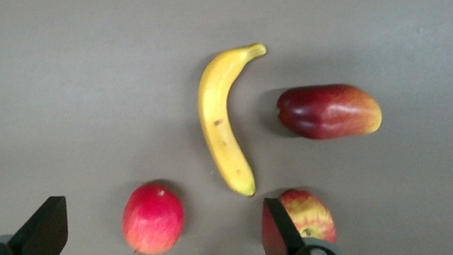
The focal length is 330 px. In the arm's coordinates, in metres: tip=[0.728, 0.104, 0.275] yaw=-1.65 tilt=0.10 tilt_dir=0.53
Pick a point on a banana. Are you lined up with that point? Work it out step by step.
Banana: at (220, 121)
Going straight down, the gripper lands at: (190, 135)
Error right in the image ≈ 0.038 m
Error up in the image ≈ 0.022 m
Image right, in the arm's axes = (cos(yaw), sin(yaw)) = (cos(-1.65), sin(-1.65)) = (-0.079, -0.997)
Image up, in the arm's axes = (-sin(yaw), cos(yaw)) = (0.997, -0.079)
Move = error right × image right + error up × image up = 0.038 × (-0.079, -0.997) + 0.022 × (0.997, -0.079) = (0.019, -0.040) m
Goal = tip + move = (0.728, 0.104) + (0.019, -0.040) = (0.747, 0.064) m
Length of the move = √(0.019² + (-0.040)²) = 0.044 m
Lined up (within 0.02 m)? 0.044 ≥ 0.02, so no
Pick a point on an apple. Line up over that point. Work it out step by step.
Apple: at (311, 214)
Going straight down, the gripper lands at: (190, 135)
Error right in the image ≈ 0.137 m
Error up in the image ≈ -0.082 m
Image right, in the arm's axes = (cos(yaw), sin(yaw)) = (cos(-1.65), sin(-1.65)) = (-0.079, -0.997)
Image up, in the arm's axes = (-sin(yaw), cos(yaw)) = (0.997, -0.079)
Move = error right × image right + error up × image up = 0.137 × (-0.079, -0.997) + (-0.082) × (0.997, -0.079) = (-0.093, -0.130) m
Goal = tip + move = (0.728, 0.104) + (-0.093, -0.130) = (0.635, -0.026) m
Length of the move = √((-0.093)² + (-0.130)²) = 0.160 m
Lined up before moving (within 0.02 m)? 0.160 ≥ 0.02, so no
